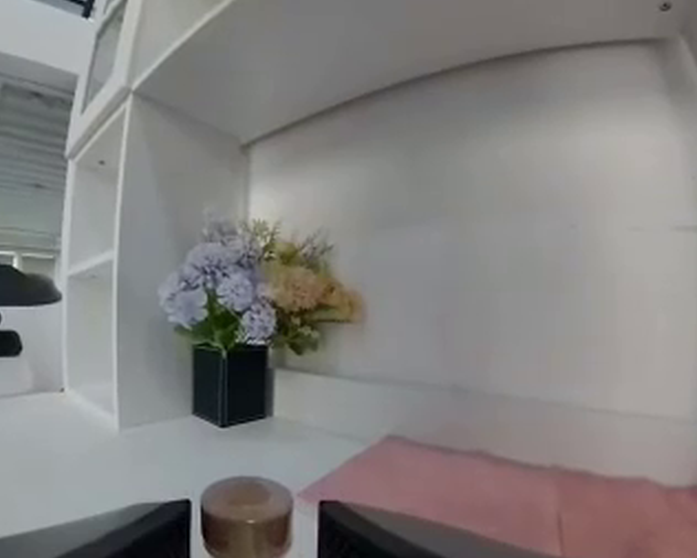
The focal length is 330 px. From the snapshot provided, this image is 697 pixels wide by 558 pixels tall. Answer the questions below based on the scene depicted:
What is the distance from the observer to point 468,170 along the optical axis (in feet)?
1.377

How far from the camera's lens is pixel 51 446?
255mm

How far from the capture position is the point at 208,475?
0.862 feet

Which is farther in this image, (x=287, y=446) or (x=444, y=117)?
(x=444, y=117)

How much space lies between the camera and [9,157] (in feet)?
6.033

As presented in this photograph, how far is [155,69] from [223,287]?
1.044ft

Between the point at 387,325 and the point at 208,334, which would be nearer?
the point at 208,334

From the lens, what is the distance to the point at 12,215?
2.669 meters

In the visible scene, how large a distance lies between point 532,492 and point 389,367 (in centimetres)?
22.7

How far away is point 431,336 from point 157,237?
15.49 inches

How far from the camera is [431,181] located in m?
0.441

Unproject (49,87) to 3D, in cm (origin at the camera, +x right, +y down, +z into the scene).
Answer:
(-160.6, -123.3, 138.2)

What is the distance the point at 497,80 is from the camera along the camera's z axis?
0.411 meters

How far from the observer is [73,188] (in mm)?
518

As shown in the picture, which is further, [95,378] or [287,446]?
[95,378]

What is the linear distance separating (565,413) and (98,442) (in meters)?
0.537

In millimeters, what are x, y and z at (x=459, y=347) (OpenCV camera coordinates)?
(134, 77, 396)

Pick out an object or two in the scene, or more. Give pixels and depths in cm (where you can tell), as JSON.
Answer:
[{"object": "pink mat", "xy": [572, 528]}, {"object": "black pot", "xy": [237, 384], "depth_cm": 42.5}]
